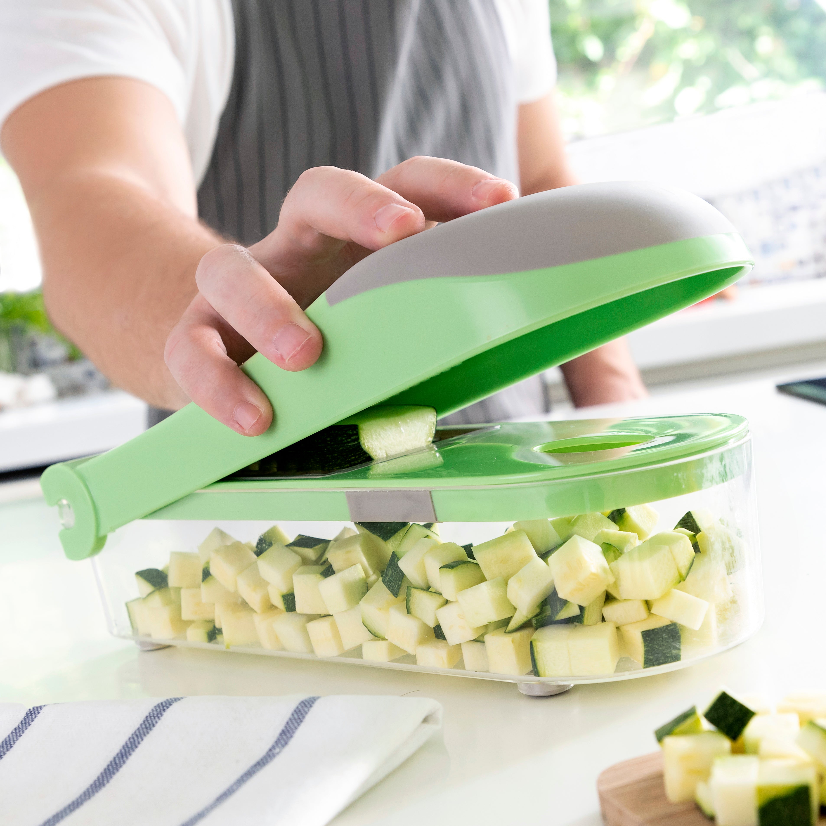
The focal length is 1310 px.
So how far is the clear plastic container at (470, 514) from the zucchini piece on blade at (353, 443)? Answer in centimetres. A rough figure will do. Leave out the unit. 8
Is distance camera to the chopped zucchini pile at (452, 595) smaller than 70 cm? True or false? True
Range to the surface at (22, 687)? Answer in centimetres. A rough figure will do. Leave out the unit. 55
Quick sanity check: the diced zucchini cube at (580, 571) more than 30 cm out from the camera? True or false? True
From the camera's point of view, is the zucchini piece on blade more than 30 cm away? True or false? True
